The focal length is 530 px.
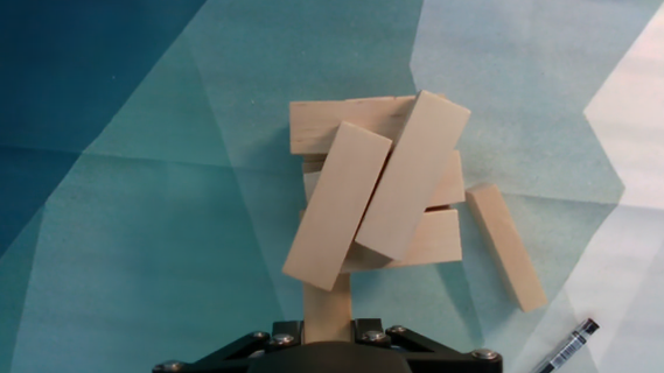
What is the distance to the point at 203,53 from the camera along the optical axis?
32.1 cm

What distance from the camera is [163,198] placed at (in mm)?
327

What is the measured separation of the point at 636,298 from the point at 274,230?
0.230 m

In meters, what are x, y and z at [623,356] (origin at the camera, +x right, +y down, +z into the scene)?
(0.184, 0.107, 0.332)

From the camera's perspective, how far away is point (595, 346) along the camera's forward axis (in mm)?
332

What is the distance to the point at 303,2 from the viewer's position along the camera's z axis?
31.8 centimetres

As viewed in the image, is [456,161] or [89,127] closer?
[456,161]

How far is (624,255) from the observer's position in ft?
1.074

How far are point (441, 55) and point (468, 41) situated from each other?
1.8cm

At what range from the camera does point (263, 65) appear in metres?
0.321

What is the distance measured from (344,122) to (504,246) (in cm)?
13.1

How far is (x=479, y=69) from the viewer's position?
0.320m

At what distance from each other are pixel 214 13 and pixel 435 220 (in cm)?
18.3

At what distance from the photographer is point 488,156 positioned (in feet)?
1.062

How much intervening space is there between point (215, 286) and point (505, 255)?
0.177 m

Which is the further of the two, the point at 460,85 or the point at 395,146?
the point at 460,85

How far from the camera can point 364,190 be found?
23.9 cm

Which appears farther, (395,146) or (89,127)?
(89,127)

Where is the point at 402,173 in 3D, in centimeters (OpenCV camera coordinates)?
(3.2, -0.6, 23.8)

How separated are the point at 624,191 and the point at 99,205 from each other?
1.062ft

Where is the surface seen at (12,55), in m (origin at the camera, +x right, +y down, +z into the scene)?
(-0.194, -0.080, 0.322)
